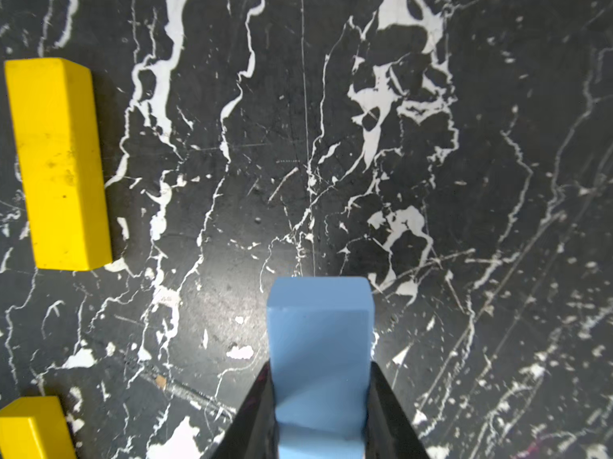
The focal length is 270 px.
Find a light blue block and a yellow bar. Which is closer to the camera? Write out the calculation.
Light blue block: at (320, 311), depth: about 7.1 cm
Yellow bar: at (48, 83), depth: about 11.6 cm
Compare the depths: 7.1 < 11.6
Answer: light blue block
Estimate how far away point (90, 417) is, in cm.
16.0
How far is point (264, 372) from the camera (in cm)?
8.1
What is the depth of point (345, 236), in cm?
12.6
